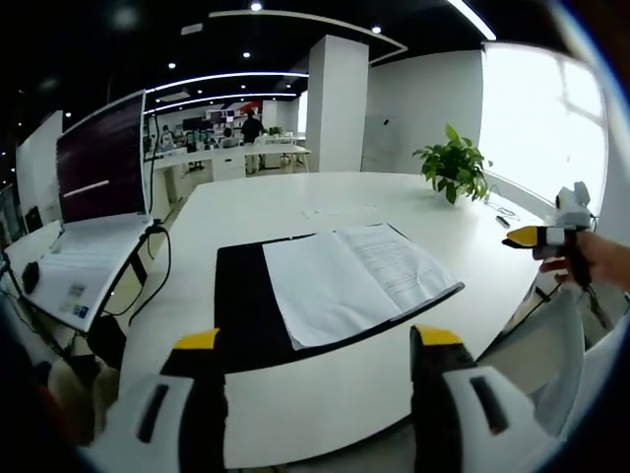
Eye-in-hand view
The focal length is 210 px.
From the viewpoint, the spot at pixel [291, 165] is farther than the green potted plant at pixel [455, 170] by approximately 4.0 meters.
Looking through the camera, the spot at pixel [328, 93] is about 2.4 meters away.
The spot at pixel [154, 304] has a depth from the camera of 0.3 meters.
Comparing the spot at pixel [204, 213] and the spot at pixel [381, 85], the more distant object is the spot at pixel [381, 85].
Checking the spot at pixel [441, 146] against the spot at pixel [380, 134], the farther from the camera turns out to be the spot at pixel [380, 134].
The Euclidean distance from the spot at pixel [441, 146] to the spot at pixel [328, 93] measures 2.3 meters.
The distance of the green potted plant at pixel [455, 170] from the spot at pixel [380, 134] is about 3.0 meters.
